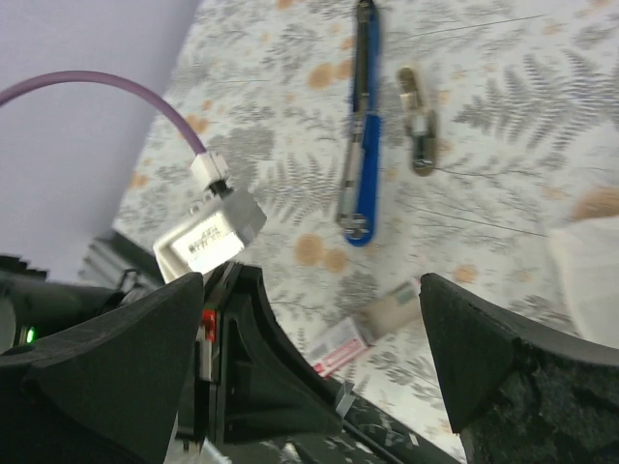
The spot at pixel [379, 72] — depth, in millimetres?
approx. 455 mm
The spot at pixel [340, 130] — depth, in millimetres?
approx. 470 mm
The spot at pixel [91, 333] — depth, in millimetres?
approx. 87 mm
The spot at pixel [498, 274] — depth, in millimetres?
approx. 335 mm
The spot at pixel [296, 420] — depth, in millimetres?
approx. 246 mm
